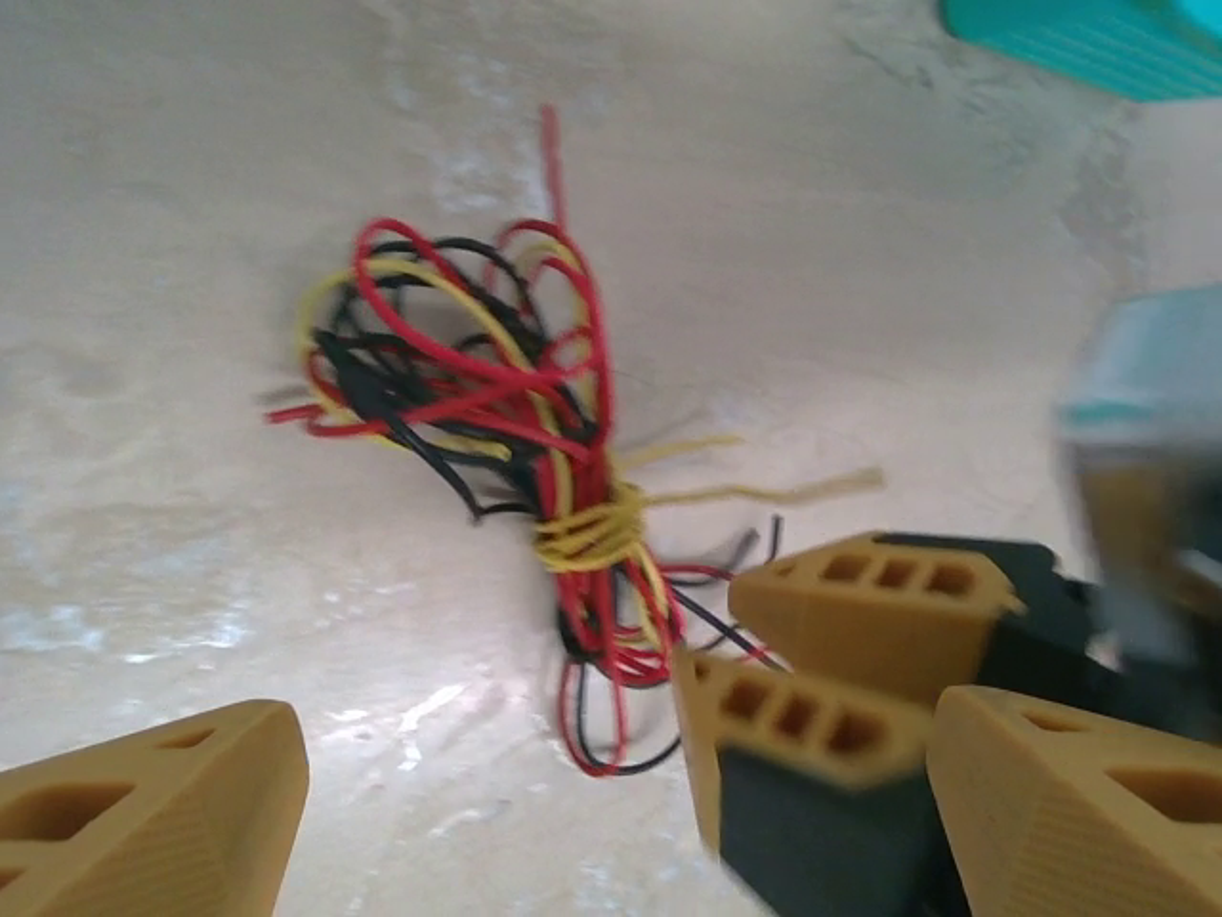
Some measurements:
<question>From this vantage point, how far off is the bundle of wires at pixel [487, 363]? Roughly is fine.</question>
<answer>roughly 21 cm</answer>
